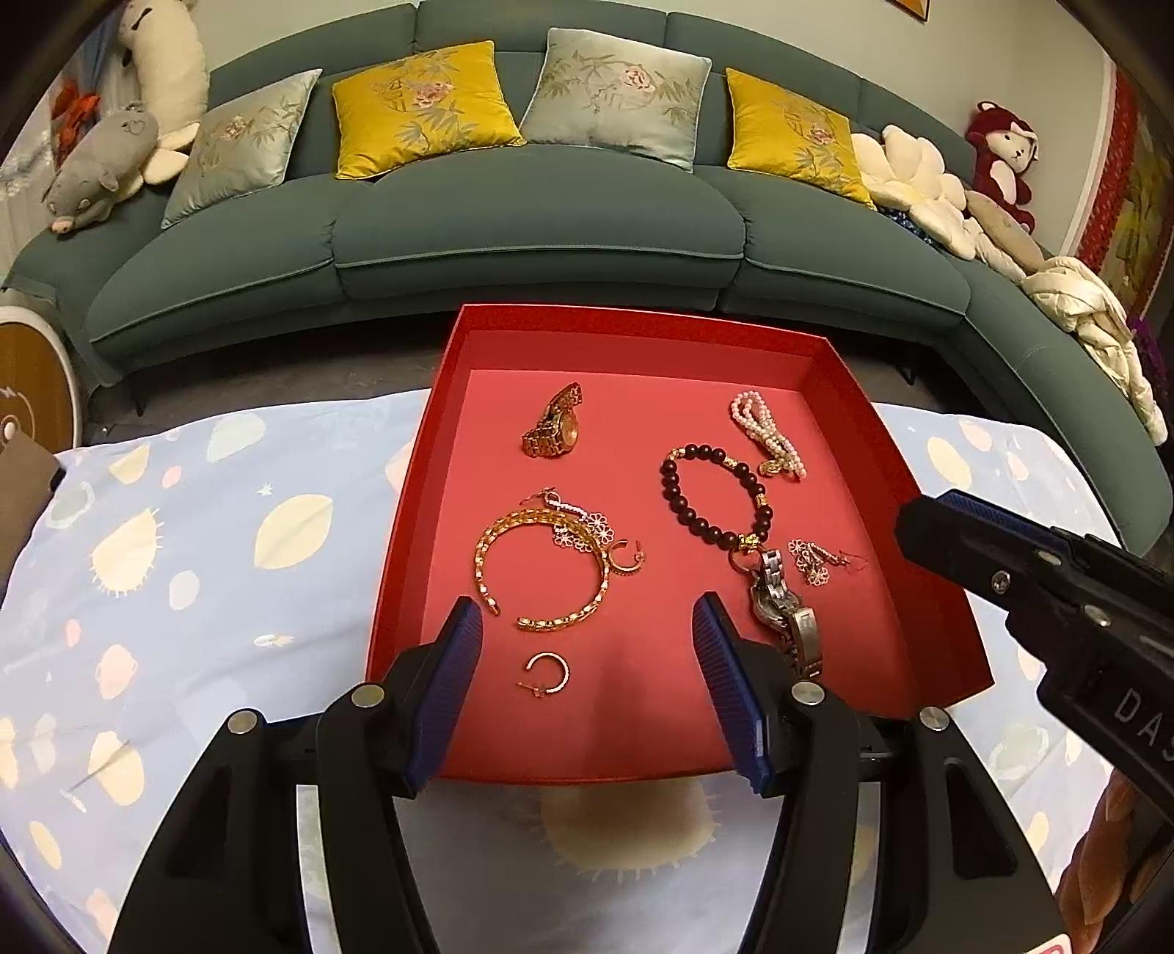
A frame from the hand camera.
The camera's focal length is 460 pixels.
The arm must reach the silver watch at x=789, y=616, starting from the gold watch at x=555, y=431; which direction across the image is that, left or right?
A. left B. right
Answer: B
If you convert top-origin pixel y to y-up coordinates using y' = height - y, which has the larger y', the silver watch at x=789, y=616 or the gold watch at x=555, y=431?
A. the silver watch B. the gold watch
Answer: B
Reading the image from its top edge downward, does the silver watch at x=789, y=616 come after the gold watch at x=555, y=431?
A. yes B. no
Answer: A
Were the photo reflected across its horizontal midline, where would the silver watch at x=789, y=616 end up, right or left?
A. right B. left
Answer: A
